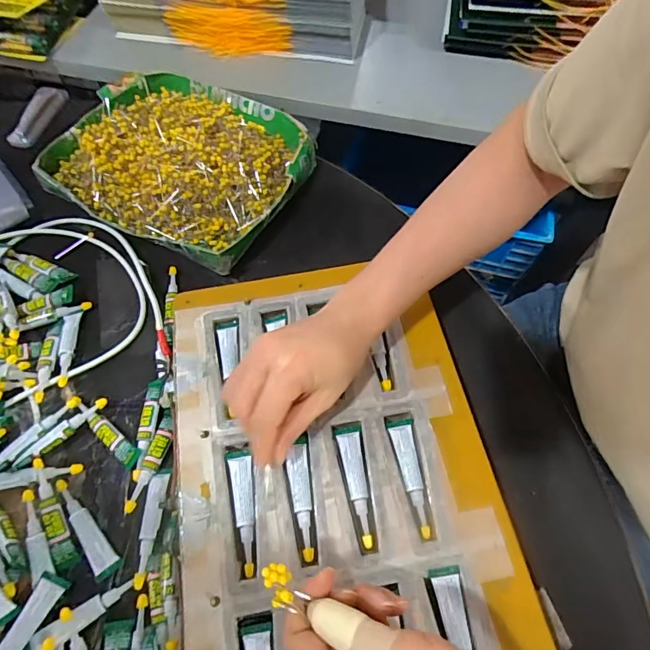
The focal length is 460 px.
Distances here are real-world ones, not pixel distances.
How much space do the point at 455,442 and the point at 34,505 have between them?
321 mm

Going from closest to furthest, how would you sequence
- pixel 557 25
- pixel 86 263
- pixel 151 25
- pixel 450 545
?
pixel 450 545 → pixel 86 263 → pixel 557 25 → pixel 151 25

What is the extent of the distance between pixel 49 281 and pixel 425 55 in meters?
0.554

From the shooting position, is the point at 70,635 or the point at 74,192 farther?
the point at 74,192

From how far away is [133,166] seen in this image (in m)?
0.489

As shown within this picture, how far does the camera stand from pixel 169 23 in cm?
61.3

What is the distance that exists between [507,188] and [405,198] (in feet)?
1.355

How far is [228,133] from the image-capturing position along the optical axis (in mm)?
518

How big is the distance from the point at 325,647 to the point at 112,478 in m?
0.228

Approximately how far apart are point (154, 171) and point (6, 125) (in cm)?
31.8

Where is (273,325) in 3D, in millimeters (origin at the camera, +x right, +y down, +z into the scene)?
(-45, 0, 401)

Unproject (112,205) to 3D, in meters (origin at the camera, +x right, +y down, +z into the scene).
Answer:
(-0.226, -0.127, 0.488)

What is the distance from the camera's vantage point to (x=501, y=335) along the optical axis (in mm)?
436

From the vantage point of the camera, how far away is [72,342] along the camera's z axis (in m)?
0.424

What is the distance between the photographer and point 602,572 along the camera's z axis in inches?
13.06

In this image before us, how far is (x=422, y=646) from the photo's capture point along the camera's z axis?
0.215m

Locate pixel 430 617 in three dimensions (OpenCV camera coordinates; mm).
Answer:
(67, 185, 291)

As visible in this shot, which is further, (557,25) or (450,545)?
(557,25)

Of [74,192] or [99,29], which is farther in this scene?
[99,29]

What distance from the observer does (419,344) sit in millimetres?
388

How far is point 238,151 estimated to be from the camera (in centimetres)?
50.3

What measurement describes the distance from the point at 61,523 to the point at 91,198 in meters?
0.326

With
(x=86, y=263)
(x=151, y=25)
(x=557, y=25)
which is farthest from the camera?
(x=151, y=25)
